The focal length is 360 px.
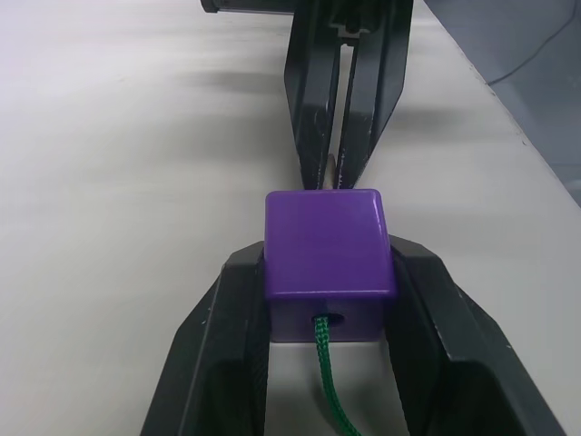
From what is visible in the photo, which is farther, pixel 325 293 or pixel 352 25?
pixel 352 25

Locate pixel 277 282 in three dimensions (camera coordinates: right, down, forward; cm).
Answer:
(-0.3, 1.4, 7.6)

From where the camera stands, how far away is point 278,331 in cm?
8.6

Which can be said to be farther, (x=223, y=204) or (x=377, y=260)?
(x=223, y=204)

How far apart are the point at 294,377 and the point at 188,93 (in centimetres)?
12.8

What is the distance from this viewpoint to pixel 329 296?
2.91 inches

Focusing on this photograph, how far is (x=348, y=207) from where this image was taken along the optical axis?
86 millimetres

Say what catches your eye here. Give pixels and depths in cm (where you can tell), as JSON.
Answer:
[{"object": "green lace", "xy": [324, 372]}, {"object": "purple block", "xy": [327, 250], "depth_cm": 8.0}]

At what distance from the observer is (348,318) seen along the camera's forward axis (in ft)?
0.266

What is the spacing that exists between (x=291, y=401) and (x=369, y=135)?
0.241 feet

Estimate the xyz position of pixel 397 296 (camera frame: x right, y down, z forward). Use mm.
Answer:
(22, 17, 74)

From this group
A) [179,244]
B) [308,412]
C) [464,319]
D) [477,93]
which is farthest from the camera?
[477,93]

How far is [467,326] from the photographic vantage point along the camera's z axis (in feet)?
0.199

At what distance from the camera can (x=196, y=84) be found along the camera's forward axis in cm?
16.2

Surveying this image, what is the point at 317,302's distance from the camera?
75 millimetres

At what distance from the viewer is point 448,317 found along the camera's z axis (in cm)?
6.2

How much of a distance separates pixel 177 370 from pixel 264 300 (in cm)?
2.2
